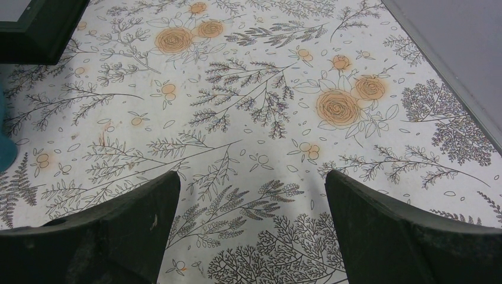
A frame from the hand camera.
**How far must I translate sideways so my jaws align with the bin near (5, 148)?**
0.196 m to the left to line up with the bin near (5, 148).

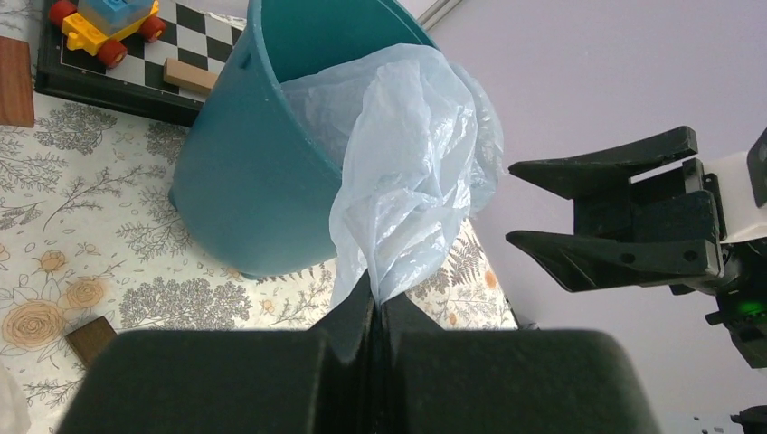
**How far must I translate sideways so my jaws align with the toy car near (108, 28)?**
0.272 m to the left to line up with the toy car near (108, 28).

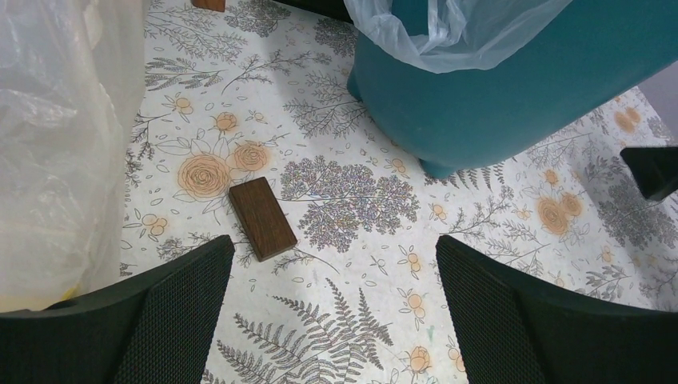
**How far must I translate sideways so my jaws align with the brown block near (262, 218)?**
0.056 m to the left to line up with the brown block near (262, 218).

